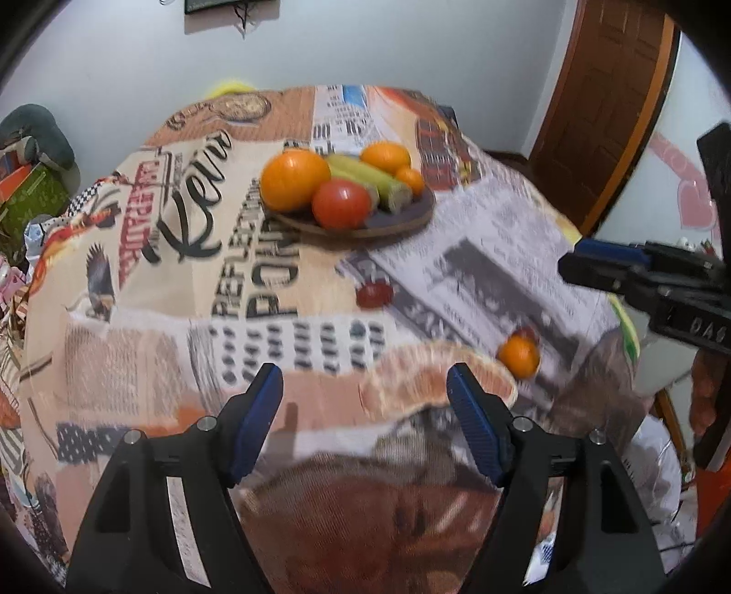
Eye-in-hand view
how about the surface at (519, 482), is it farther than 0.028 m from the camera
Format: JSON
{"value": true}

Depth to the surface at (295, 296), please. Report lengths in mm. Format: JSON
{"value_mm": 217}

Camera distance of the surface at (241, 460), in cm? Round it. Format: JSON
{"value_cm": 6}

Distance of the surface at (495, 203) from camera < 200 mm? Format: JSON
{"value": false}

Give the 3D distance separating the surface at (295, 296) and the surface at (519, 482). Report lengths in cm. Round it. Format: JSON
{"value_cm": 20}

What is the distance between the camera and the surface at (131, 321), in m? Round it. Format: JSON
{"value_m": 0.16}

